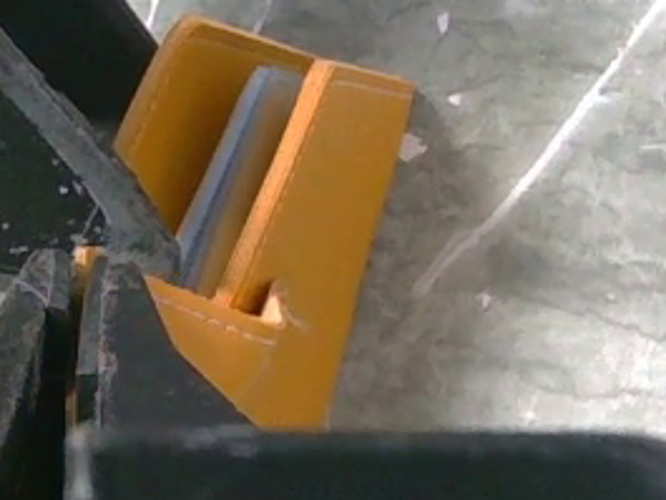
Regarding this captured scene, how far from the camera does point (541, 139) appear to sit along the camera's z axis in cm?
23.6

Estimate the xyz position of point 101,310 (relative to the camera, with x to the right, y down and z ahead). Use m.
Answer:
(-0.026, 0.007, 0.120)

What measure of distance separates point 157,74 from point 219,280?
4.5 centimetres

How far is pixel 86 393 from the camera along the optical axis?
9.6cm

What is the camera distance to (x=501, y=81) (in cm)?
24.0

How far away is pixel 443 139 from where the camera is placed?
247 millimetres

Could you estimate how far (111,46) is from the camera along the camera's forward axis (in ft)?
0.716

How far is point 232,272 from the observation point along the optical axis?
7.98 inches

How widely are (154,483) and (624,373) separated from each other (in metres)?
0.203

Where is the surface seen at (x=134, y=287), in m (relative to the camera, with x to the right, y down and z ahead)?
(-0.024, 0.005, 0.129)

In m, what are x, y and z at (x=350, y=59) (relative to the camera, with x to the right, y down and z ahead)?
(0.003, -0.045, 0.259)

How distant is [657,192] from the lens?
22.5 cm

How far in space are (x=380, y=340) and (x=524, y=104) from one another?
2.39 inches

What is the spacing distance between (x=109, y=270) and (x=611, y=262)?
0.405 ft

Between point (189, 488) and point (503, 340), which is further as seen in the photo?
point (503, 340)

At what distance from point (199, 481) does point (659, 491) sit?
1.4 centimetres

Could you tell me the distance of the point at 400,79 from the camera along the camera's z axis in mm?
252

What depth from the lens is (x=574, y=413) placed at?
23.2 centimetres

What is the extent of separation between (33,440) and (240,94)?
145 mm
